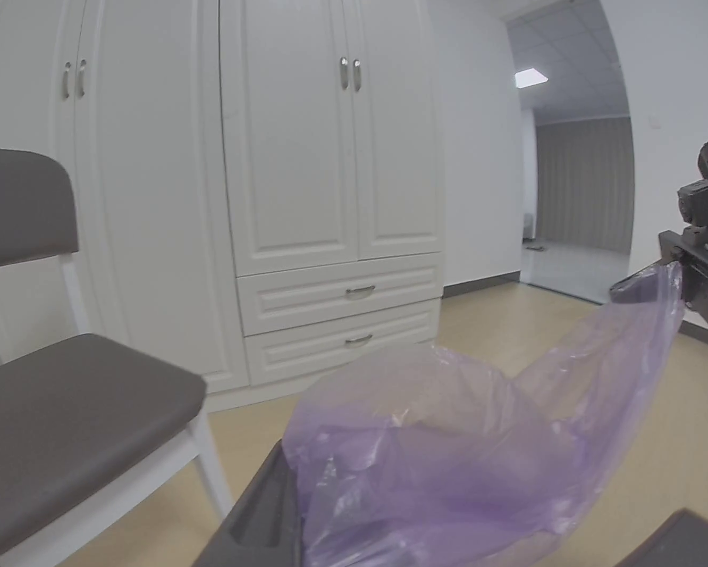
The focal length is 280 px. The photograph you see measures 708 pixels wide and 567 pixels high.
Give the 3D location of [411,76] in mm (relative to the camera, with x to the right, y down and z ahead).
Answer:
(234, -750, 879)

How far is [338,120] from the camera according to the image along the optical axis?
2.578 ft

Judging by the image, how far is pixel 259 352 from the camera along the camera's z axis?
81.3cm

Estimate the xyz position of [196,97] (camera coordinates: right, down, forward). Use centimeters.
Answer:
(-39.3, -50.5, 57.2)

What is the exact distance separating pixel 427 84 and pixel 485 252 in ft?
4.910

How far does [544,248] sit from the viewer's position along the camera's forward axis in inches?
185.10

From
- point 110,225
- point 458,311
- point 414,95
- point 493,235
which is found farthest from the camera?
point 493,235

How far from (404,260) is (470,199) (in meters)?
1.236

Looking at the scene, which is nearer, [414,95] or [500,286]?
[414,95]

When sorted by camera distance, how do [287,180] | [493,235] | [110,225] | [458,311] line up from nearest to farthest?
[110,225] < [287,180] < [458,311] < [493,235]

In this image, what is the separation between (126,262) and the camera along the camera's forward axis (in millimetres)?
568

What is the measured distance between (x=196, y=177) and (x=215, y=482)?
0.690 m

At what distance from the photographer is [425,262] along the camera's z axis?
106.4 centimetres

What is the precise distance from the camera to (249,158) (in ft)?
2.239

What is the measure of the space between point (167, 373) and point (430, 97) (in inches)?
46.30

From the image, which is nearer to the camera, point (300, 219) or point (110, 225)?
point (110, 225)

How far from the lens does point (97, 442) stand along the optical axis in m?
0.145

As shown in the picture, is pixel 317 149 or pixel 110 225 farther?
pixel 317 149

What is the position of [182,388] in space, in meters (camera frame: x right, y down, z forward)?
(-0.178, 0.111, 0.241)

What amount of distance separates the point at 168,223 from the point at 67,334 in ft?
1.478

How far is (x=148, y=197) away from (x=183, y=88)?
313 mm

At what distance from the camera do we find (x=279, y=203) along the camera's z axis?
75.2cm

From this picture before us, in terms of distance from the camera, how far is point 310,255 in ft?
2.715
